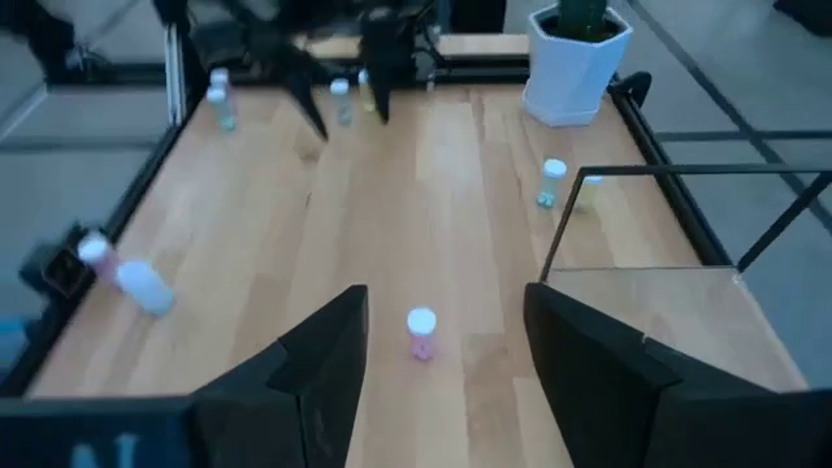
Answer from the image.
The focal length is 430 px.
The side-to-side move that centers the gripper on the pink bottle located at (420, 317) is 6 millimetres to the left.
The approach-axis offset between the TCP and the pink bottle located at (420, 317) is 240 millimetres.
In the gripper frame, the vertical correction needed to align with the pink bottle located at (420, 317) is 153 millimetres down.
